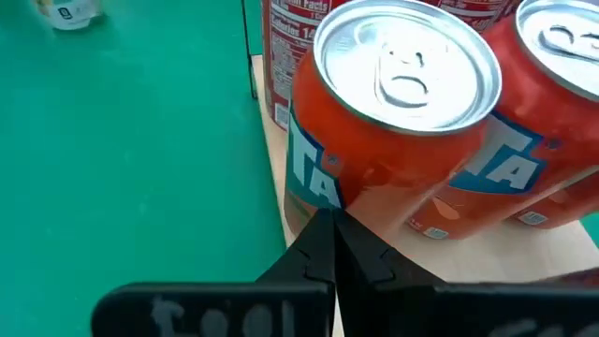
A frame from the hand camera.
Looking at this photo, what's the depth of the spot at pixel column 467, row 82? 85 mm.
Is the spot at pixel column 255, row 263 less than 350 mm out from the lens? Yes.
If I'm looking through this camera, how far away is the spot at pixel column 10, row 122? 258 mm.
